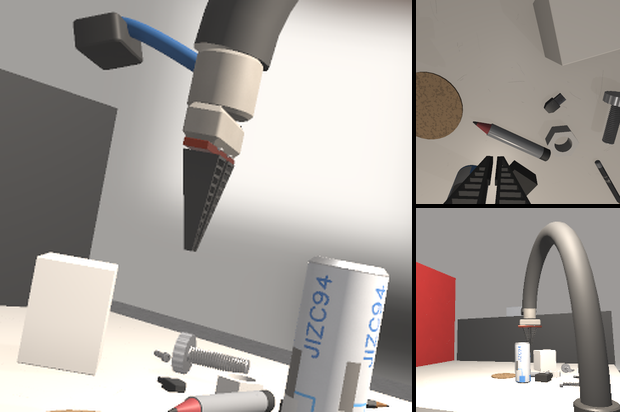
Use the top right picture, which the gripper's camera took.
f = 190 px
> Guess how far the bolt at (616, 112) is from the lens.
25.5 cm from the camera.
> Pick the farther one: the coaster at (426, 105) or the box at (587, 27).
That would be the coaster.
> How far does the camera sit from the pencil at (608, 181)?
The depth is 30.9 cm.
> What's the distance to the plug at (554, 103) from the camera position?
The camera is 26.4 cm from the plug at (554, 103).
